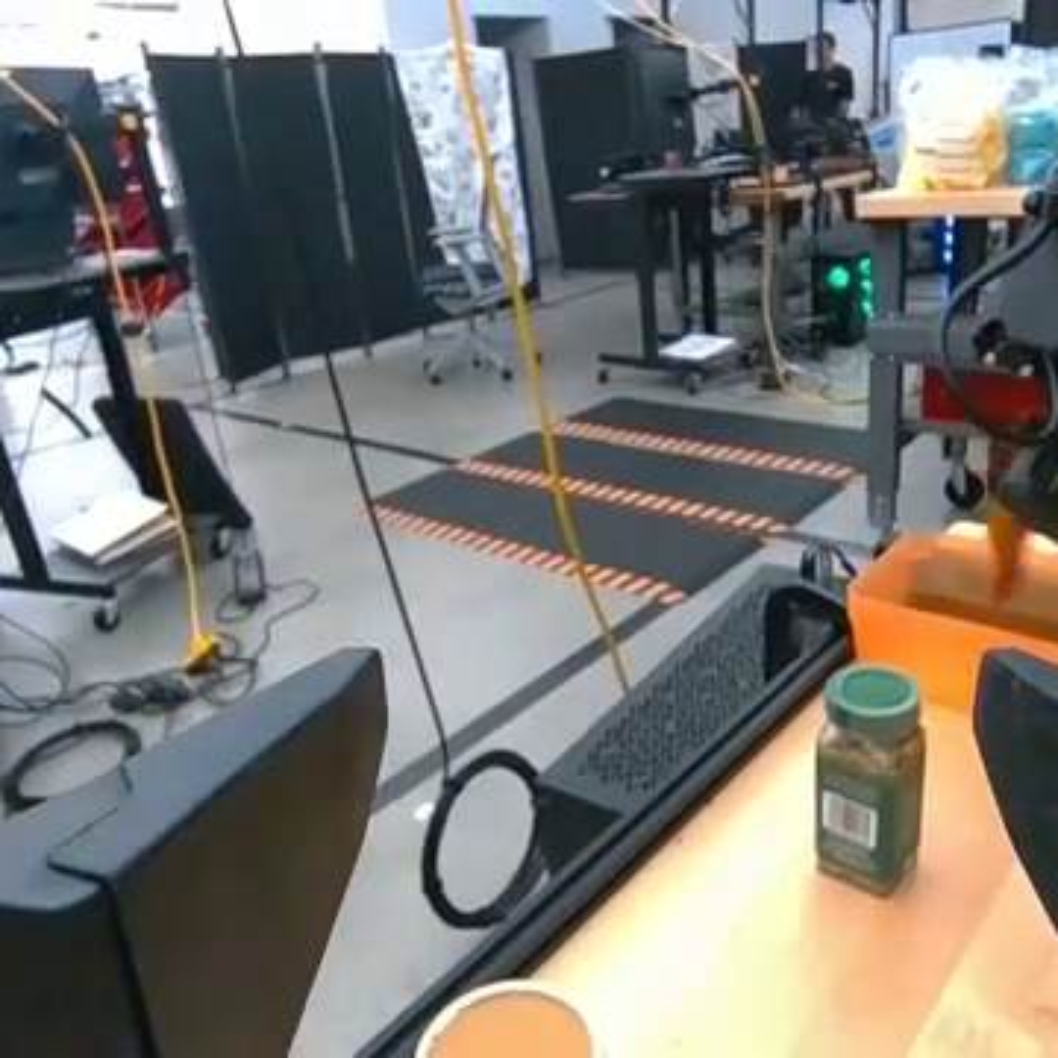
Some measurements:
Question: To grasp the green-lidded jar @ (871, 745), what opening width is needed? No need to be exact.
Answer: Approximately 2 in.

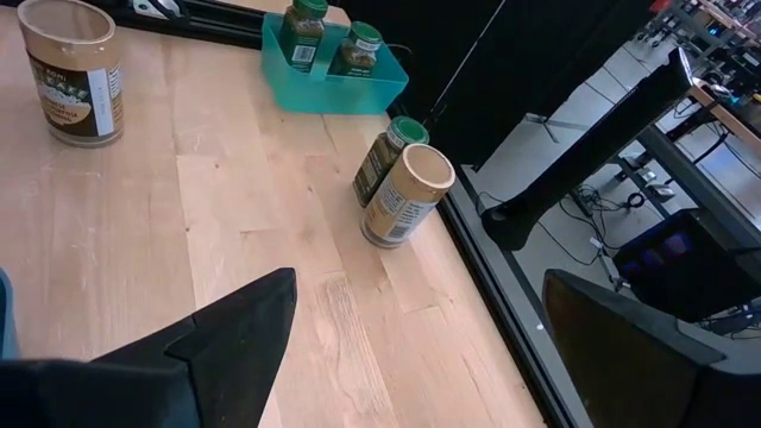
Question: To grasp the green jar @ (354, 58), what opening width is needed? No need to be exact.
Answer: Approximately 2 in.

